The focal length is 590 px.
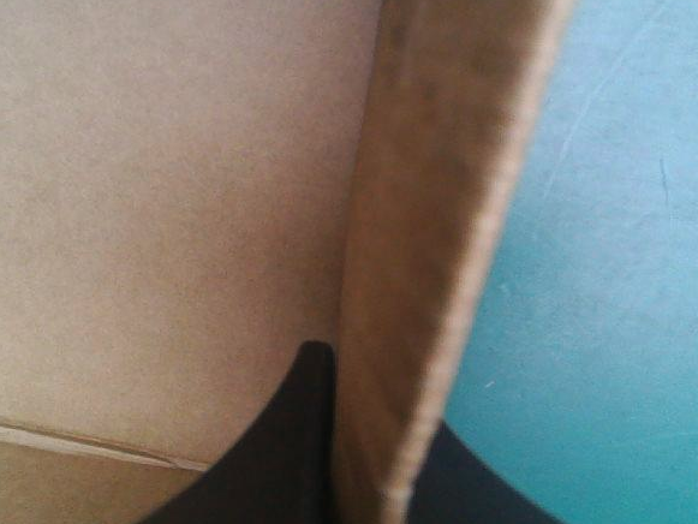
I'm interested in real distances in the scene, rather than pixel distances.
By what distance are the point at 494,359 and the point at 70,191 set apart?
12.7 cm

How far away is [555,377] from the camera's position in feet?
0.56

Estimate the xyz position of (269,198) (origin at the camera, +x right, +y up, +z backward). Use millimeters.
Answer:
(-21, 17, -159)

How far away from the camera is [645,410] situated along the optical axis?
6.67 inches

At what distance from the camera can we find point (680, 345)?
0.536 ft

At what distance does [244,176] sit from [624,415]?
0.12m

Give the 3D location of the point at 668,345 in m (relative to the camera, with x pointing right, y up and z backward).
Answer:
(0.086, -0.022, -0.164)

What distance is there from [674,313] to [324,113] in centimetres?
10.7

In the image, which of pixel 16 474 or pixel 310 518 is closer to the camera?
pixel 310 518

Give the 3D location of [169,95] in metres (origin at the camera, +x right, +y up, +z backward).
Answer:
(-0.047, 0.044, -0.154)

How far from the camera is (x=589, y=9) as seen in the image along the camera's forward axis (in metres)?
0.14

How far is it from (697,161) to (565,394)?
0.07 m

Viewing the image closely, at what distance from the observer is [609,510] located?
179 mm

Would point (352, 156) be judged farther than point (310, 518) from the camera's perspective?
Yes

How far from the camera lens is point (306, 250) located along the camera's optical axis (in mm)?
162

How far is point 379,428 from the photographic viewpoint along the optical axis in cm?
8.9

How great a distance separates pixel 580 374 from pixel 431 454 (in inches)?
4.01

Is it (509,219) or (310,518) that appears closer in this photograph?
(310,518)

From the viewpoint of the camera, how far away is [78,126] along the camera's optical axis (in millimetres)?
158

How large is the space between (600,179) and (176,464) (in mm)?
148

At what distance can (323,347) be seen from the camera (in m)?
0.12
